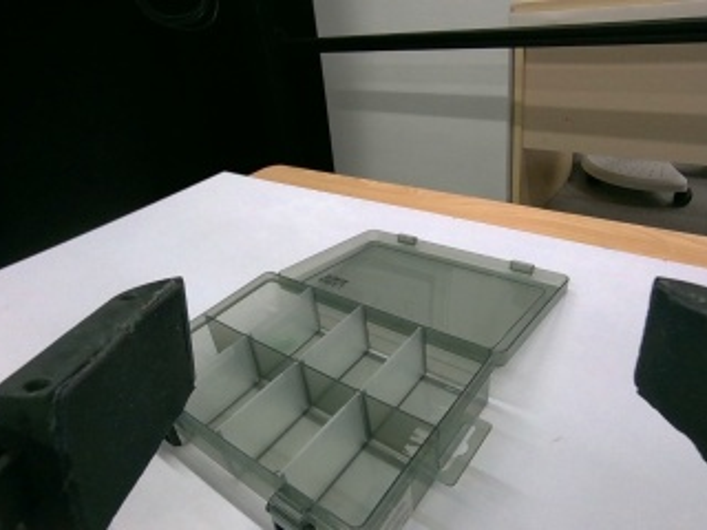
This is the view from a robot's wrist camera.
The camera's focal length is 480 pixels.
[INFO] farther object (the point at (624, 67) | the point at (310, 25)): the point at (310, 25)
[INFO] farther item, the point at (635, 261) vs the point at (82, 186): the point at (82, 186)
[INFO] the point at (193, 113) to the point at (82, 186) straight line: 373 millimeters
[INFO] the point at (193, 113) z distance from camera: 1397 millimeters
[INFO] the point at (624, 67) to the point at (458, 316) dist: 1143 millimeters
